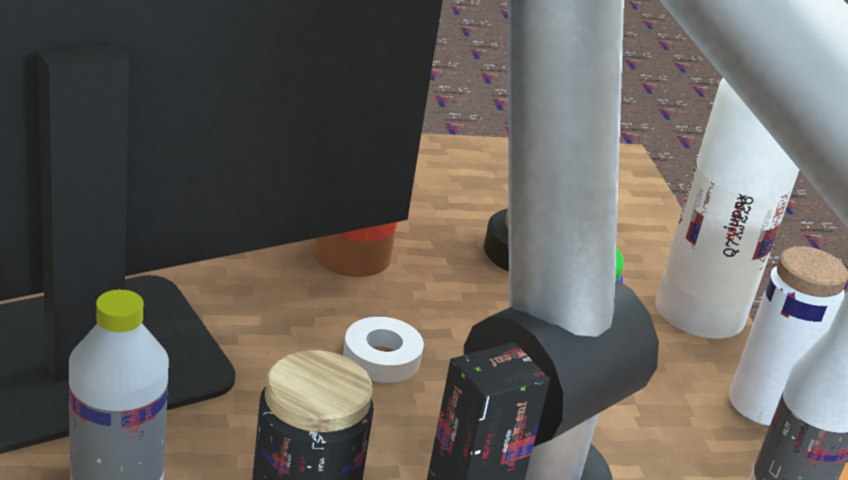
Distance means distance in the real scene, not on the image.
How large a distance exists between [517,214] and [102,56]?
0.997 ft

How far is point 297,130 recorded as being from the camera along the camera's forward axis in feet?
3.27

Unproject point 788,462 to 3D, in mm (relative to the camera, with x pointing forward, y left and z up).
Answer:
(909, -268, -163)

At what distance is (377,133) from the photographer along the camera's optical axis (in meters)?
1.04

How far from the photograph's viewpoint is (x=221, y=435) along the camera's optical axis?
957 mm

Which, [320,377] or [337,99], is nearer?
[320,377]

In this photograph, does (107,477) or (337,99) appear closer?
(107,477)

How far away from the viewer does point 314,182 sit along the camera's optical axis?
1034mm

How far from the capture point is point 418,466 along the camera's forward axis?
0.96 meters

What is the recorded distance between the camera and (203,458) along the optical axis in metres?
0.93

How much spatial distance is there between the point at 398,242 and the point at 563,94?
19.03 inches

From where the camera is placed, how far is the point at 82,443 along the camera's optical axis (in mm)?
845

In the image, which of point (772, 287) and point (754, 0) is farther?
point (772, 287)

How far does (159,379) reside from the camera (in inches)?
32.76

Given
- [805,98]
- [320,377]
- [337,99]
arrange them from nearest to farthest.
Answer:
[805,98]
[320,377]
[337,99]

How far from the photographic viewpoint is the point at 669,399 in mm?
1076

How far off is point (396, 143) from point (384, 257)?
150mm

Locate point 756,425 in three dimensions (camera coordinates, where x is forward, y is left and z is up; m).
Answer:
(1.063, -0.285, -0.159)

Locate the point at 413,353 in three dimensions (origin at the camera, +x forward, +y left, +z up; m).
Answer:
(1.048, 0.009, -0.096)

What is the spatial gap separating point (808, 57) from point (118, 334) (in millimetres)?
464

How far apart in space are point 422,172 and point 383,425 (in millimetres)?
424

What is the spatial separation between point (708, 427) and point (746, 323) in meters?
0.18

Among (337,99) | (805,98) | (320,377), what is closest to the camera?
(805,98)
